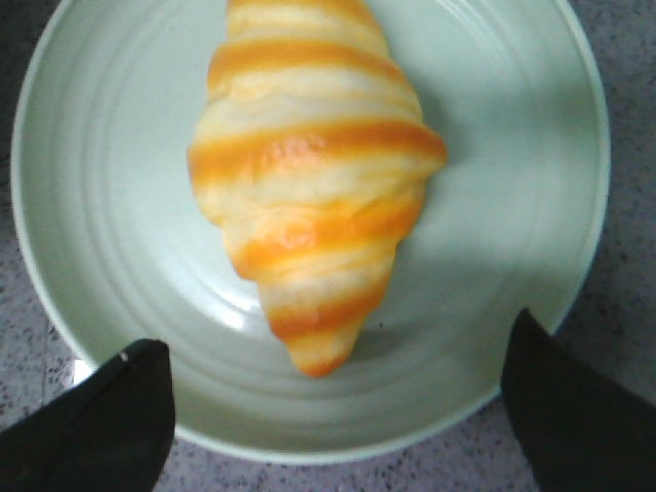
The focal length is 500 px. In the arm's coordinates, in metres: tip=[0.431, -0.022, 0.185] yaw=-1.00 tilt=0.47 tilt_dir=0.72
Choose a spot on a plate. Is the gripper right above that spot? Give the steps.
Plate: pixel (126, 261)
Spot straight below the gripper: (348, 348)
Gap right in the picture ≈ -0.084 m
Gap up in the picture ≈ 0.032 m
Picture right, in the arm's axes = (cos(yaw), sin(yaw)) = (cos(-1.00), sin(-1.00)) = (0.540, -0.841)
Picture up, in the arm's axes = (-sin(yaw), cos(yaw)) = (0.841, 0.540)
Move = gap right · picture right + gap up · picture up = -0.084 · (0.540, -0.841) + 0.032 · (0.841, 0.540) = (-0.018, 0.088) m
New position = tip + move = (0.431, -0.022) + (-0.018, 0.088) = (0.413, 0.066) m
Distance to move = √((-0.018)² + 0.088²) = 0.090 m
Lined up (within 0.02 m)? 0.090 ≥ 0.02, so no
